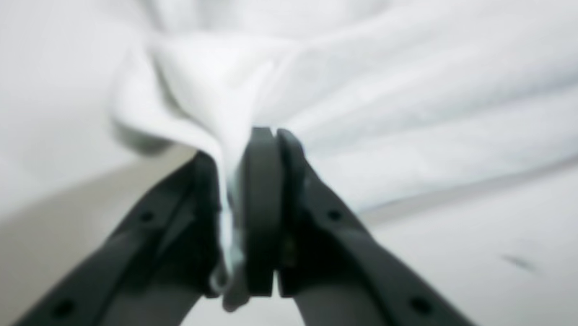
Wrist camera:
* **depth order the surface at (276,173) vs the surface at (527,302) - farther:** the surface at (527,302)
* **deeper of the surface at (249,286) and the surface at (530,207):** the surface at (530,207)
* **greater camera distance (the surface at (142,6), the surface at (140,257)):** the surface at (142,6)
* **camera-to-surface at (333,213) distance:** 4 inches
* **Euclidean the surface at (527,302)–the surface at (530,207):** 2 inches
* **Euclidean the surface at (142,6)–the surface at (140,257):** 9 inches
